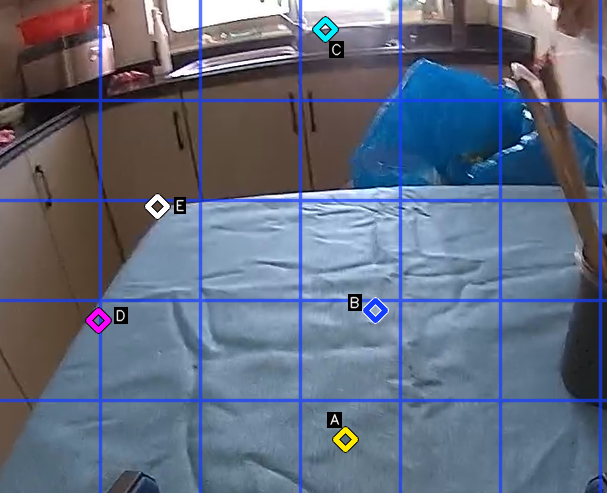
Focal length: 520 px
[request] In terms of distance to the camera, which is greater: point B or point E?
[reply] point E
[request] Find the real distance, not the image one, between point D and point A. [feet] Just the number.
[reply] 0.9
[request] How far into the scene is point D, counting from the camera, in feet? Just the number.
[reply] 1.6
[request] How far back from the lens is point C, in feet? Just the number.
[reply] 5.4
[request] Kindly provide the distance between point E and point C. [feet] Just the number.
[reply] 2.7
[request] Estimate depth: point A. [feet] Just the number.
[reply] 1.0
